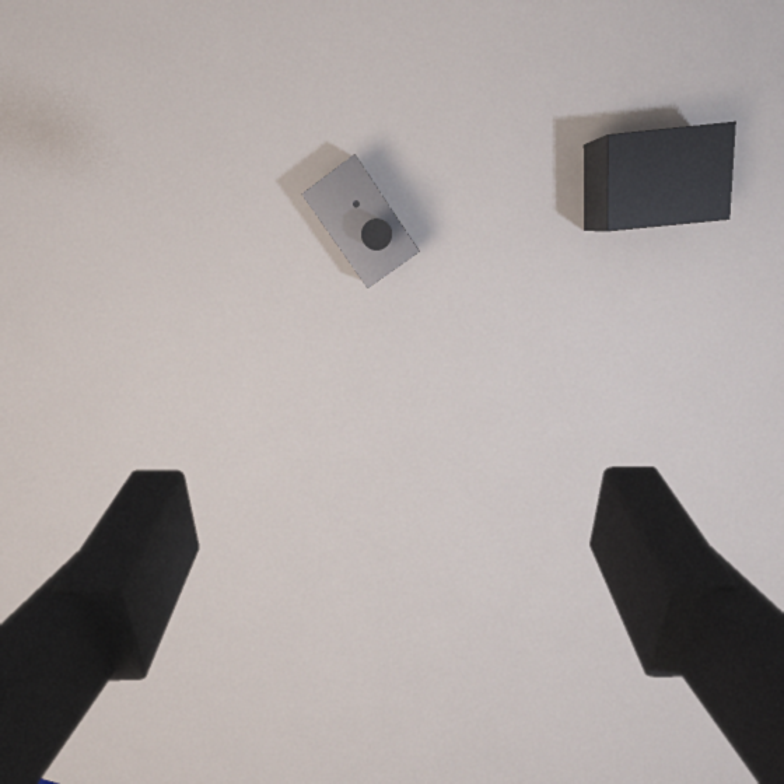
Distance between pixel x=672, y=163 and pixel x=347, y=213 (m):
0.218
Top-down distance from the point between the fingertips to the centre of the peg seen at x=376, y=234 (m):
0.052
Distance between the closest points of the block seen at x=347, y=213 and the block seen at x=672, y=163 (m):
0.126
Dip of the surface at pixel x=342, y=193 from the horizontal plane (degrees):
0
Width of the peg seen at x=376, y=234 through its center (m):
0.021
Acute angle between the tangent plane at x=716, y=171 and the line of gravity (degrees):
90
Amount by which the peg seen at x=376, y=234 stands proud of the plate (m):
0.024
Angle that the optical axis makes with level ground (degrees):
74
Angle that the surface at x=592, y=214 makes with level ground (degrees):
90
